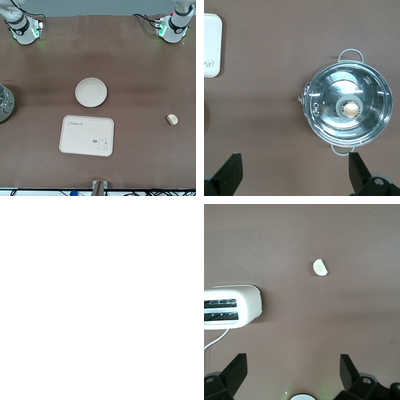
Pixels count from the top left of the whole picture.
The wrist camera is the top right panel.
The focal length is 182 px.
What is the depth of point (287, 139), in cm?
65.9
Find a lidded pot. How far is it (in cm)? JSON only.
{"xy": [349, 102], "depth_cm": 45.6}
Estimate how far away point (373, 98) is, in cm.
55.2
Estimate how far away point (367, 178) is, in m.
0.113
